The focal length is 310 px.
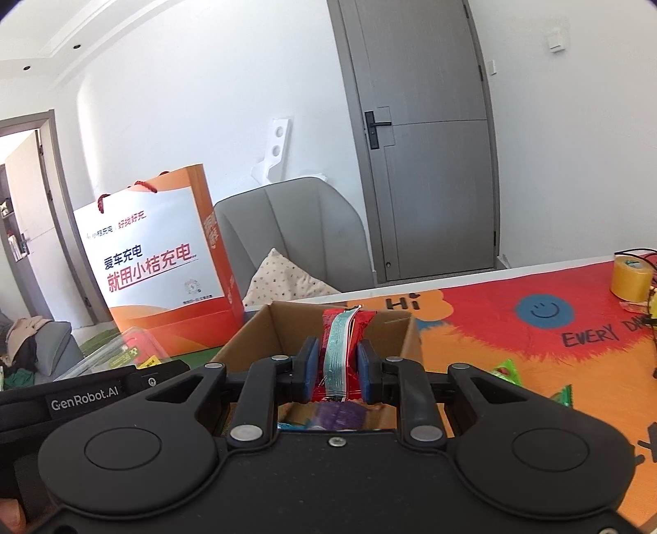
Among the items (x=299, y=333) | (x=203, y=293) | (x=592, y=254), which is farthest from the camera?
(x=592, y=254)

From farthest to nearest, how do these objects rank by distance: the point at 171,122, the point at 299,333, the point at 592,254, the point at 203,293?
the point at 171,122, the point at 592,254, the point at 203,293, the point at 299,333

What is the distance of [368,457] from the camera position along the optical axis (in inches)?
1.97

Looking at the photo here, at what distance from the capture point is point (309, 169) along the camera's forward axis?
1808 millimetres

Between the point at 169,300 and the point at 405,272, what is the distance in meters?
1.80

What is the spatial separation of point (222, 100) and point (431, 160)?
137.4 centimetres

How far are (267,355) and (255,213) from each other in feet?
2.18

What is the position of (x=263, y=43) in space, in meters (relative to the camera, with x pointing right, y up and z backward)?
(-0.460, 1.407, -1.477)

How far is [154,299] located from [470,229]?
6.278 feet

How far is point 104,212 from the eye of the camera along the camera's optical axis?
0.33 m

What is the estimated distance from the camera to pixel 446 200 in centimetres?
182.1

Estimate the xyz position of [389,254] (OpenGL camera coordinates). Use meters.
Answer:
(0.339, 0.111, -2.006)

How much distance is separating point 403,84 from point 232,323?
1708 millimetres

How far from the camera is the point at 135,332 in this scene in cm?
30.5

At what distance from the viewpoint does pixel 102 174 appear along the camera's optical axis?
6.119 ft

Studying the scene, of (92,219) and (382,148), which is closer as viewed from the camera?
(92,219)

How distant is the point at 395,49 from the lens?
1.45 metres

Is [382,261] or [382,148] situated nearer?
[382,148]

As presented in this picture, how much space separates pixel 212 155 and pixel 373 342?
6.290 ft

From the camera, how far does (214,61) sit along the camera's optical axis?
5.004 feet

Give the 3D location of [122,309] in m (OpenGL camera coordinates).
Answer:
(-0.328, -0.060, -0.382)

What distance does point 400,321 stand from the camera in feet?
0.88
